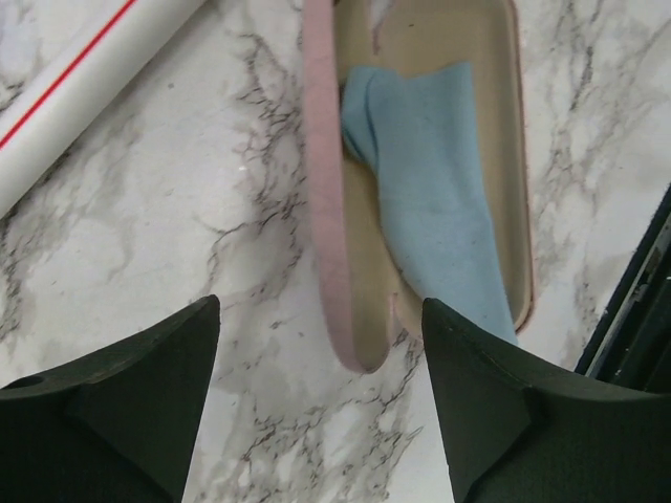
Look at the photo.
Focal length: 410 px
the blue cloth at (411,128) offset from the jaw tips along pointing direction (centimeters): 7.6
measured fingertip distance to the white pipe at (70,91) (centimeters): 13.8
the blue cloth left/right from fingers (centimeters; use signs: + is left): -3.8
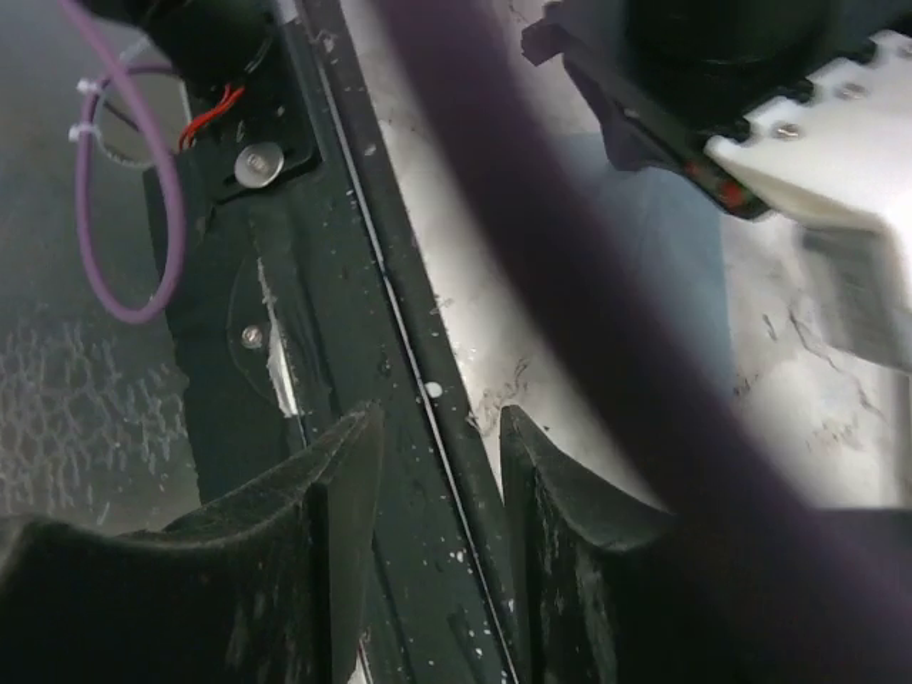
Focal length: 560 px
the light blue cloth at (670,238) offset from the jaw tips along pointing direction (centimeters): 12.6
the light blue cloth left/right from fingers (centimeters; count left as positive): -10.5
